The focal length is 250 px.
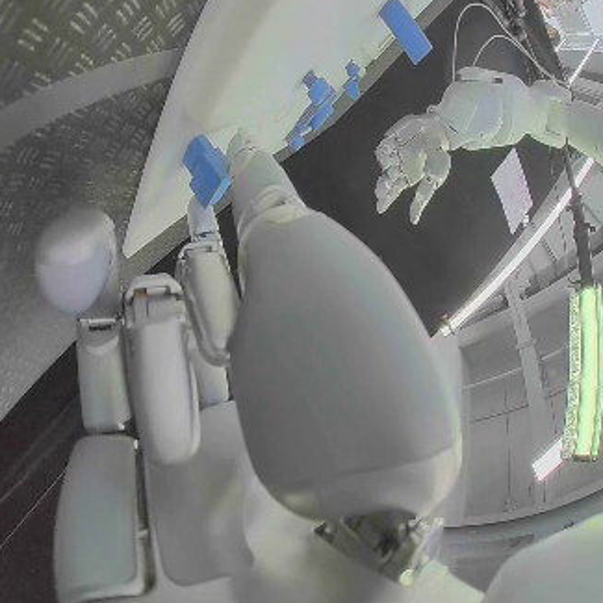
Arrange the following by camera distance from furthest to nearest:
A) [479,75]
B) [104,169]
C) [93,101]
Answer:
[479,75] → [104,169] → [93,101]

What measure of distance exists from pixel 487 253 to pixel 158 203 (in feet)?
4.93

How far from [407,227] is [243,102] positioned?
119.9 centimetres

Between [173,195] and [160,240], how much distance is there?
70mm

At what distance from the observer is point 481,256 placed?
1.16 meters

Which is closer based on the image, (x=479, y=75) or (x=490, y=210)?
(x=479, y=75)

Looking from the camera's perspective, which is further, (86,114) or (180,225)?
(180,225)

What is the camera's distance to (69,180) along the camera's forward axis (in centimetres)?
5.9

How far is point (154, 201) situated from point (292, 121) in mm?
184

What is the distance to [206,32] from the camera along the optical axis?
5.6cm

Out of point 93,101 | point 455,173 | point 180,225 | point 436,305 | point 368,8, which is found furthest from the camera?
point 436,305

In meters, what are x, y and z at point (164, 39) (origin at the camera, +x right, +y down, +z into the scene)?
(-0.041, -0.063, 0.050)

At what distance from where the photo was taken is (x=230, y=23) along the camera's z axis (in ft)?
0.18

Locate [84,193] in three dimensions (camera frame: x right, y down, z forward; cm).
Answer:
(-8.7, -3.2, 7.2)

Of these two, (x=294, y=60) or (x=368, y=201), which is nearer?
(x=294, y=60)

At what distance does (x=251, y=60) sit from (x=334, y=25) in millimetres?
54

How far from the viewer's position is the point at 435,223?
1.12m

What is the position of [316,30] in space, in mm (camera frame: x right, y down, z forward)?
(9, -92, 81)

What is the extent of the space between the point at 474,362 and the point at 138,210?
3870 millimetres

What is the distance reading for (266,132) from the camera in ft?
0.66

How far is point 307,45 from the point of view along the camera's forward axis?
0.286 feet

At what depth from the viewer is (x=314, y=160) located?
106.4 cm

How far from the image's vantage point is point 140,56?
1.90 inches
